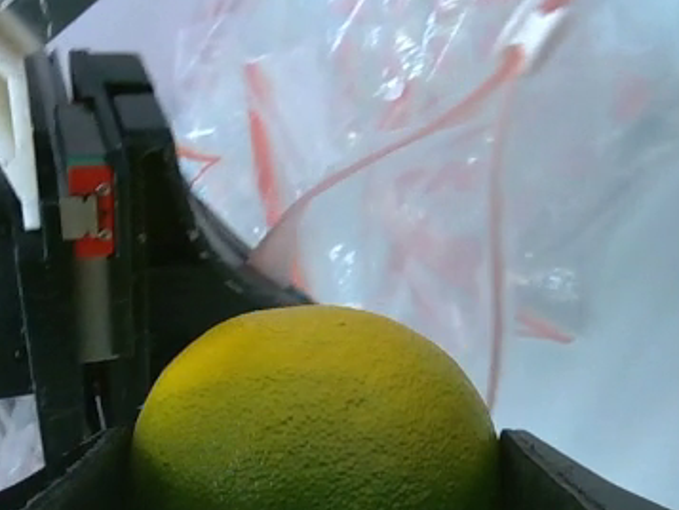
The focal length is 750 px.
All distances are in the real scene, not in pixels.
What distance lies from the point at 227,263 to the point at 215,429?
0.269 feet

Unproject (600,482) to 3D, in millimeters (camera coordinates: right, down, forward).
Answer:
(38, 33, 108)

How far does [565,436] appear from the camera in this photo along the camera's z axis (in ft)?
1.299

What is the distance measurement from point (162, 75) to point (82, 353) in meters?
0.633

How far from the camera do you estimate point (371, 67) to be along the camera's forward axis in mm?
546

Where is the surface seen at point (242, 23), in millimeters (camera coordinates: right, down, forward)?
(-87, -204, 681)

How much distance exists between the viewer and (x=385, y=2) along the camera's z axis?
0.561 m

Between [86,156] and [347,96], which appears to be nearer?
[86,156]

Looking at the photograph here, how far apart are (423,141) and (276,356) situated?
1.278 feet

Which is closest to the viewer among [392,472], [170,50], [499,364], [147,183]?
[392,472]

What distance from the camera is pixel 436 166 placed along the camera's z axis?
19.35 inches

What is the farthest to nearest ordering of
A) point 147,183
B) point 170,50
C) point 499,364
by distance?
point 170,50 > point 499,364 > point 147,183

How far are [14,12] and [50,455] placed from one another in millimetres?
94

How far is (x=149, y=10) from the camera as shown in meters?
0.718

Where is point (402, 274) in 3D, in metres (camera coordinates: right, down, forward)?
(0.040, 0.013, 0.492)

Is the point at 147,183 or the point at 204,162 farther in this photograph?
the point at 204,162

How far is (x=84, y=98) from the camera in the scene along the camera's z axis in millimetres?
174

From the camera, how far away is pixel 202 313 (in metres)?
0.192

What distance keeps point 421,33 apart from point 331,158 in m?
0.104

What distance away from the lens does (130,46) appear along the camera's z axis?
28.35 inches

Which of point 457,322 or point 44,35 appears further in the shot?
point 457,322

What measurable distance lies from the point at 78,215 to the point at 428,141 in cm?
37.3

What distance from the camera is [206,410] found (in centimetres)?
12.3
